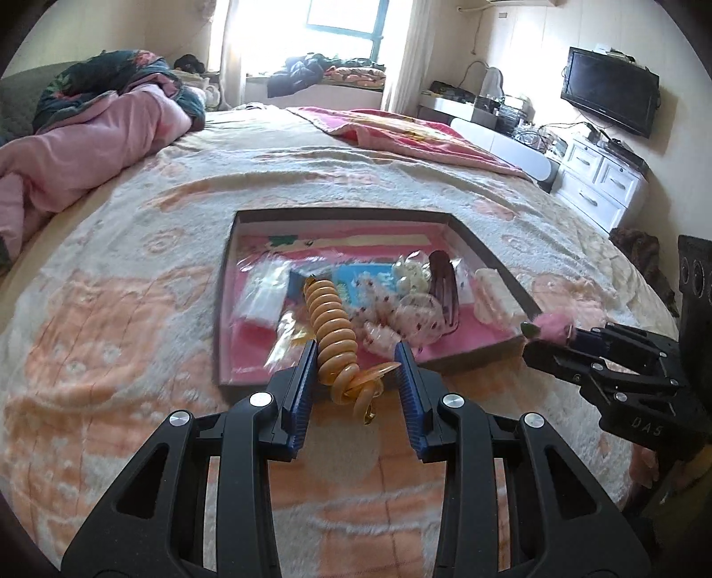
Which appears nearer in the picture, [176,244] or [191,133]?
[176,244]

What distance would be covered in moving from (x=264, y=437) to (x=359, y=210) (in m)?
0.31

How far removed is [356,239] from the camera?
34.7cm

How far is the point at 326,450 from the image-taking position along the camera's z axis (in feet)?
0.50

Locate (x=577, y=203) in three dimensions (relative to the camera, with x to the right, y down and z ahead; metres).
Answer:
(1.316, -0.476, 1.176)

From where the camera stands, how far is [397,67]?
2.08 meters

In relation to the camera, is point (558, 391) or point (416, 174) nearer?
point (558, 391)

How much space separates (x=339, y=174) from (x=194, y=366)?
17.92 inches

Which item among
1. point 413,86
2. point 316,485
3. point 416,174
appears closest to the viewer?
point 316,485

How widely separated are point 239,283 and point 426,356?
0.19 meters

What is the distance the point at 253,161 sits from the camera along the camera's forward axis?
0.54 meters

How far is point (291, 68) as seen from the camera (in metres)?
2.00

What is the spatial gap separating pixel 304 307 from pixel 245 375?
7.6cm

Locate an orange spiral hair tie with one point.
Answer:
[333,329]

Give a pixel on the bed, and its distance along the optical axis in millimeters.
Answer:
[134,276], 247 millimeters

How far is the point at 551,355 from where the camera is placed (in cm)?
12.5

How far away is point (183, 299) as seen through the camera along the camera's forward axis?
0.24 meters

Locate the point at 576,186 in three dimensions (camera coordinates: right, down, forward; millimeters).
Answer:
(1321, -582, 1167)

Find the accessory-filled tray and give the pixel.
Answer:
[490,262]

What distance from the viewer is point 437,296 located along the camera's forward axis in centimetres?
26.5
